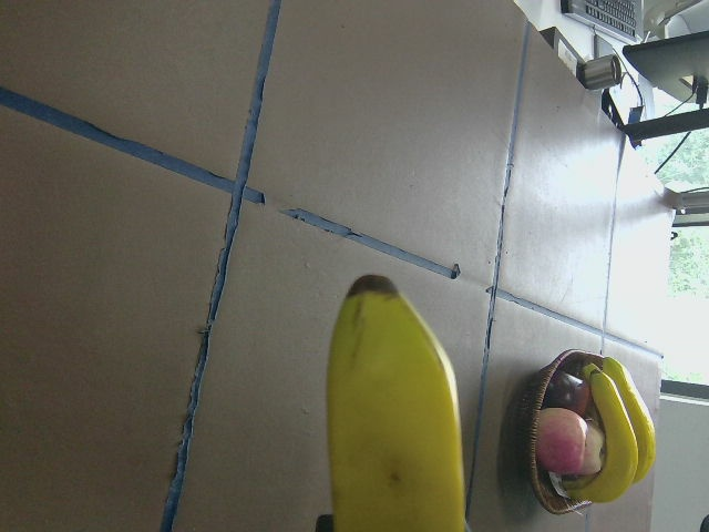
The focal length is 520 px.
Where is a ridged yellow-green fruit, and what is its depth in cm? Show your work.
Position in the image: (392, 398)
Endpoints: (328, 408), (456, 401)
Size in the image = √((456 - 328)² + (408 - 401)²) = 128 px
True size ≈ 3.1 cm
Depth = focal length × true size / size in the image = 520 × 3.1 / 128 = 12.6 cm
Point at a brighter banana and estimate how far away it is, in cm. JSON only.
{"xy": [609, 484], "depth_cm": 71.6}
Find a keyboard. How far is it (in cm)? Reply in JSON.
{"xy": [606, 21], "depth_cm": 120.3}
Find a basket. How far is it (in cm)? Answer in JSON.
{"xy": [569, 360], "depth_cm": 75.9}
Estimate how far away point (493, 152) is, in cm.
66.7
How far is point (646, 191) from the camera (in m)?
1.134
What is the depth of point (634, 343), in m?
1.069
